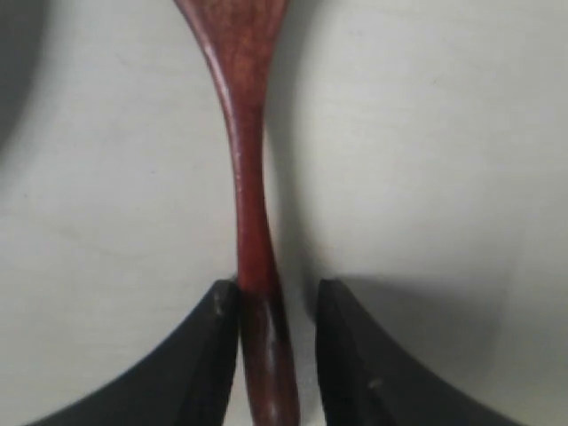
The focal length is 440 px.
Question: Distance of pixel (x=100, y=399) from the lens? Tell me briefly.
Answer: 6.5 centimetres or so.

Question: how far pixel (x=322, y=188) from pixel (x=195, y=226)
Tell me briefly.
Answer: Straight line: 3.6 centimetres.

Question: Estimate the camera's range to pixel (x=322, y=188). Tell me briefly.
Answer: Approximately 11.9 centimetres.

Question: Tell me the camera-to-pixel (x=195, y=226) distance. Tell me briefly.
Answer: Maybe 12.0 centimetres.

